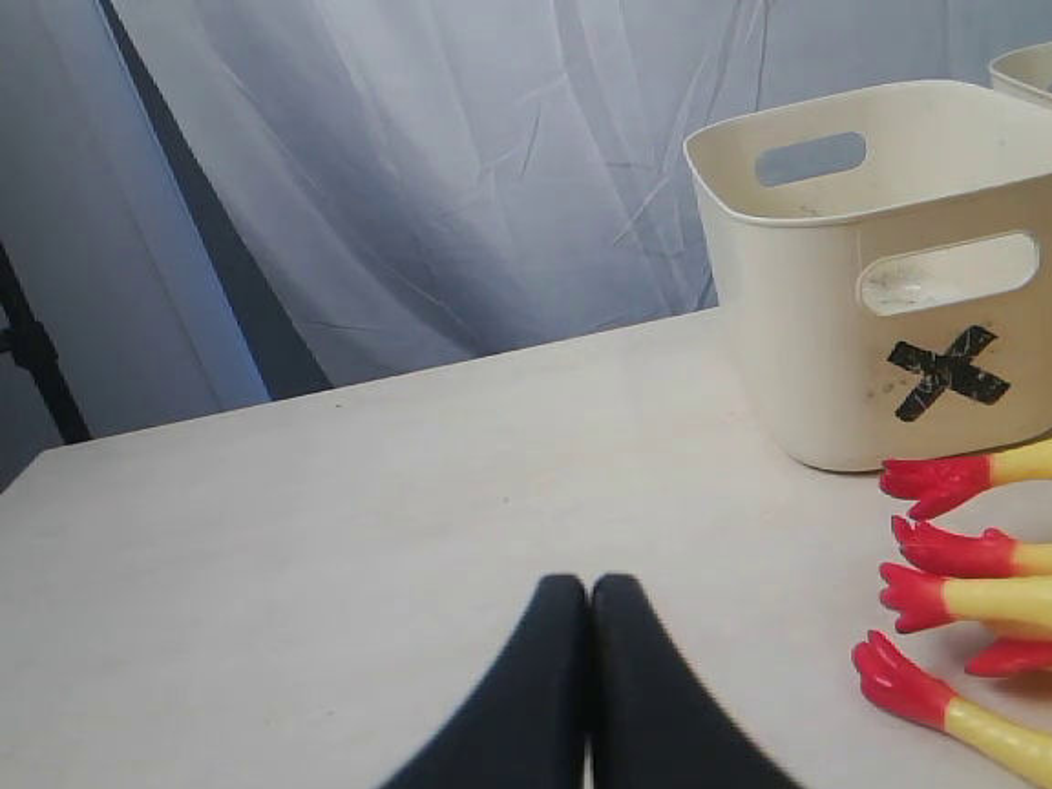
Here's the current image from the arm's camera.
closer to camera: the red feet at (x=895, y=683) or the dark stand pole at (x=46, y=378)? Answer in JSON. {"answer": "red feet"}
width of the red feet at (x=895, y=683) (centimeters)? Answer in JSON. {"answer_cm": 1.9}
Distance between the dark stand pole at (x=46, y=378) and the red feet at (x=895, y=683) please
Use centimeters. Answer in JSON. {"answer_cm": 74.7}
